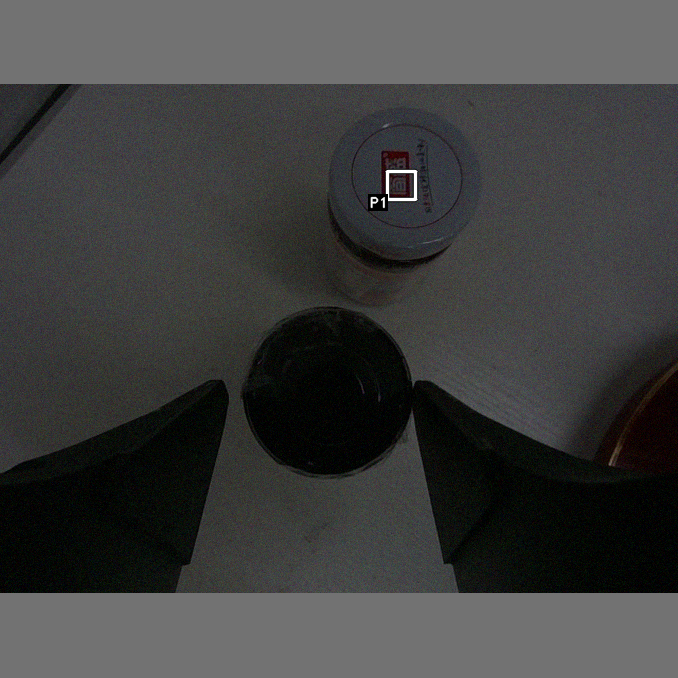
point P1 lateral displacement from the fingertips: 32mm to the right
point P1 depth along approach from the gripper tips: 68mm
